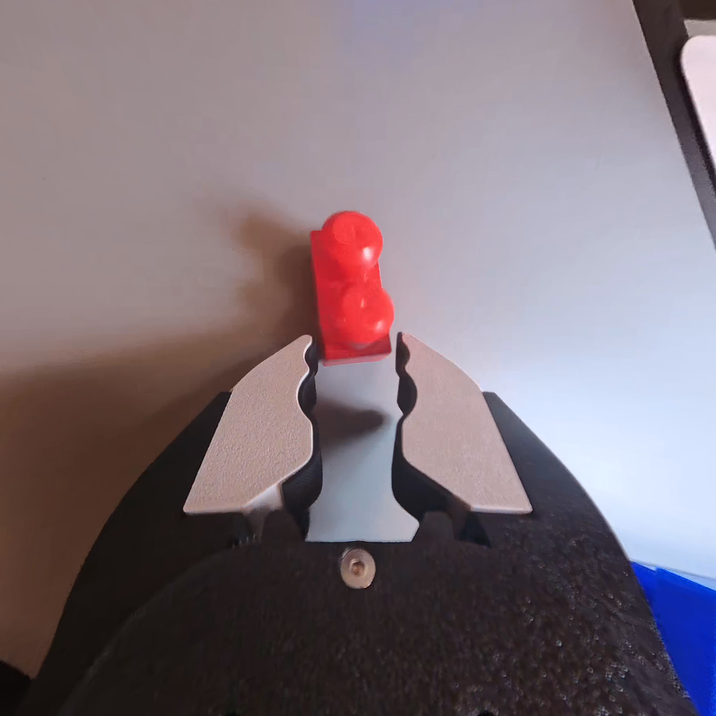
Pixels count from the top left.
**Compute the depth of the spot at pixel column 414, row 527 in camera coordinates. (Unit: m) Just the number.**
0.155

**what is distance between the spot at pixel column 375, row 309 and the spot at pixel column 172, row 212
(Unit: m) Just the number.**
0.117

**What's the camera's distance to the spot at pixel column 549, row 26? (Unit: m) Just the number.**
0.213

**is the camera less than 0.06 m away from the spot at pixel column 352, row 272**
no

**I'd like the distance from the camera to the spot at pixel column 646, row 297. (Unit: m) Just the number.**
0.203

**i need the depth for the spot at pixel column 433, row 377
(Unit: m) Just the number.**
0.100

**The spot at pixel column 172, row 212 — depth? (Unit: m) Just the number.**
0.150

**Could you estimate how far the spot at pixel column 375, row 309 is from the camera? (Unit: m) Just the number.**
0.120

